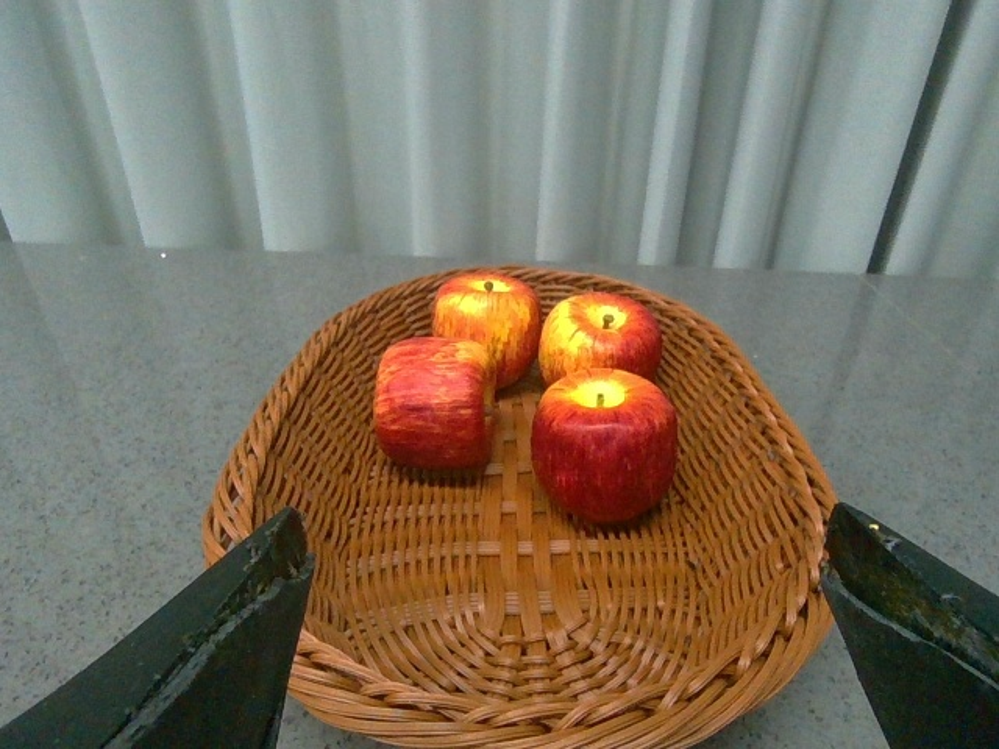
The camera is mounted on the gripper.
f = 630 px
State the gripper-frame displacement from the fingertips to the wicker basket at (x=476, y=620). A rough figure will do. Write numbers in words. eighteen millimetres left, one hundred thirty-nine millimetres down and ninety-two millimetres forward
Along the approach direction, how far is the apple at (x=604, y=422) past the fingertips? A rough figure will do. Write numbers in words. one hundred forty-three millimetres
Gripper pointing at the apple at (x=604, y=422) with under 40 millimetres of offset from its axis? nope
